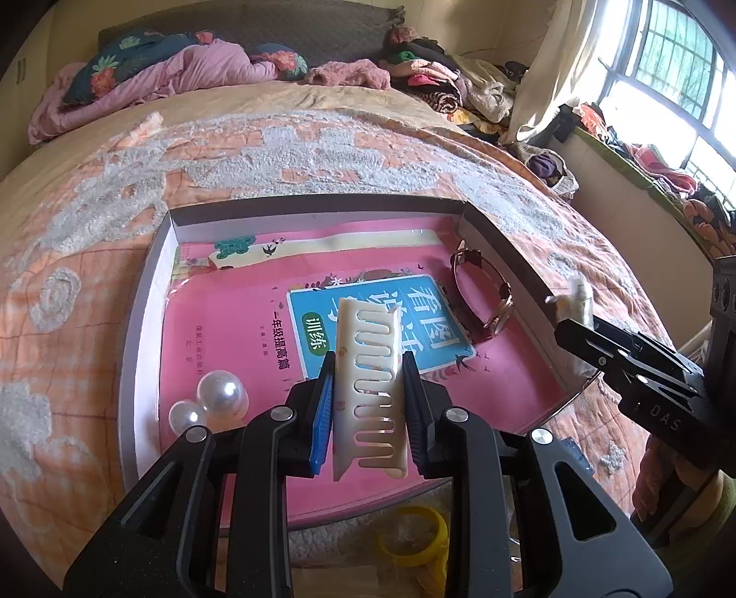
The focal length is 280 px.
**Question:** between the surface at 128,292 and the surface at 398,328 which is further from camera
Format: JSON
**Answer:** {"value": "surface at 128,292"}

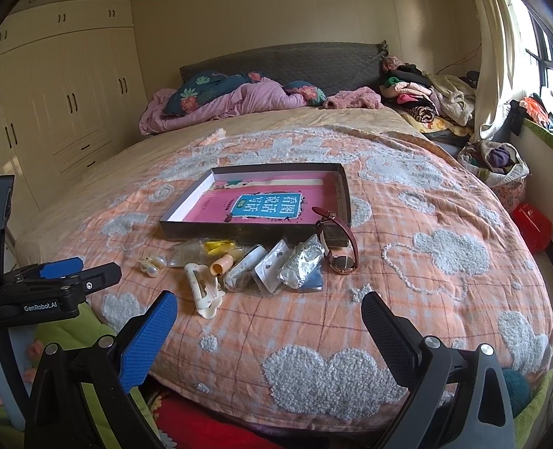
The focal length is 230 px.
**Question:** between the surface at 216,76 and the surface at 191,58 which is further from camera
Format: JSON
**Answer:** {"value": "surface at 191,58"}

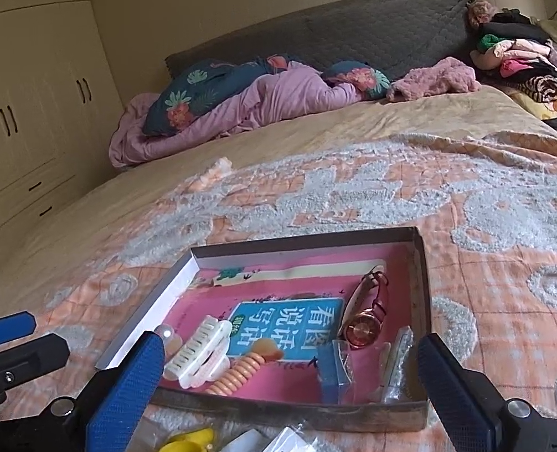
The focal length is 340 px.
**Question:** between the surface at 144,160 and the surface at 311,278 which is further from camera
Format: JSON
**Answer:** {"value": "surface at 144,160"}

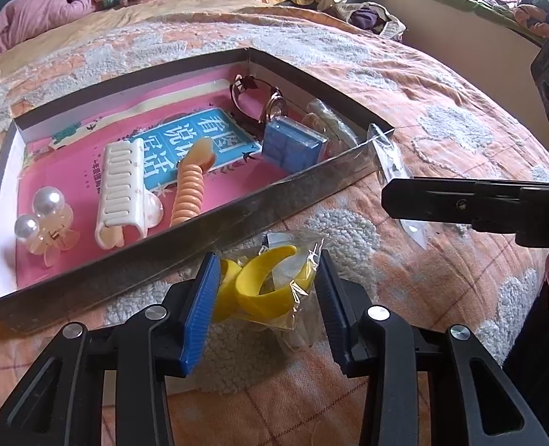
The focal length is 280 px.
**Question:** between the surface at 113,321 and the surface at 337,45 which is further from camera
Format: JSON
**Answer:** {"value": "surface at 337,45"}

